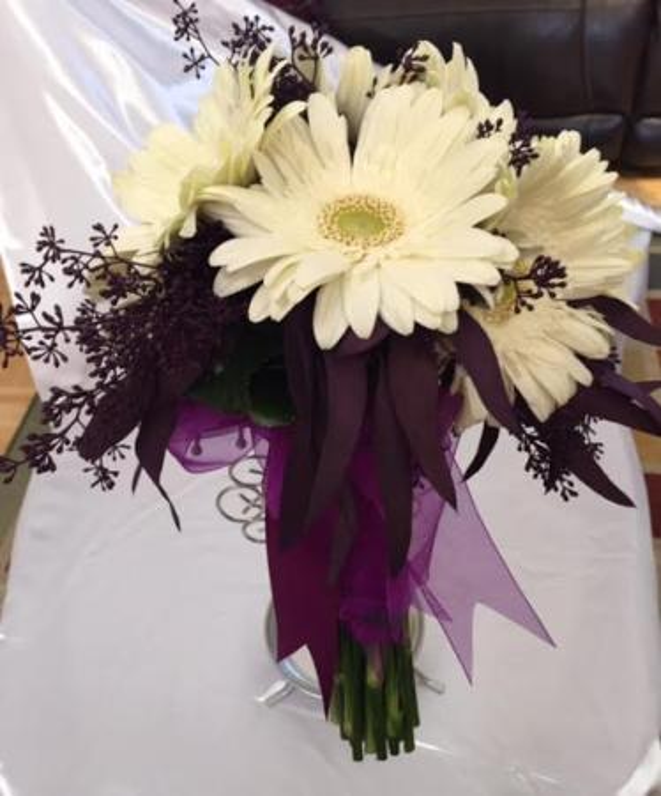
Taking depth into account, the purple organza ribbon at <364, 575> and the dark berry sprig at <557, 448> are 0.100 m apart.
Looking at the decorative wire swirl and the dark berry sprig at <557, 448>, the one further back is the decorative wire swirl.
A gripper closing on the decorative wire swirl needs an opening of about 0.024 m.
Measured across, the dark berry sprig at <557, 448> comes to 0.033 m.
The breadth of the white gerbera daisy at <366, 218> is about 0.103 m.
